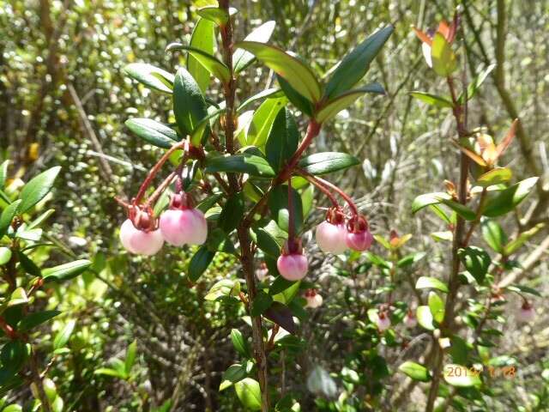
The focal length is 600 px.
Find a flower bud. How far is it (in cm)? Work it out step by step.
Position in the image: (183, 223)
Edge pixels: (171, 197), (196, 244)
Size in pixels = sqrt((196 - 171)^2 + (244 - 197)^2) = 53 px
Actual size ≈ 1.2 cm
Depth = focal length * actual size / size in pixels = 600 * 1.2 / 53 = 13.6 cm
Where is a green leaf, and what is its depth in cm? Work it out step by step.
Position in the image: (286, 68)
Edge pixels: (241, 41), (321, 93)
Size in pixels = sqrt((321 - 241)^2 + (93 - 41)^2) = 95 px
Actual size ≈ 2.2 cm
Depth = focal length * actual size / size in pixels = 600 * 2.2 / 95 = 13.9 cm
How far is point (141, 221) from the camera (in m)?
0.143
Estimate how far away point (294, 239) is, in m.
0.149
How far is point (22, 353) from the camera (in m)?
0.174
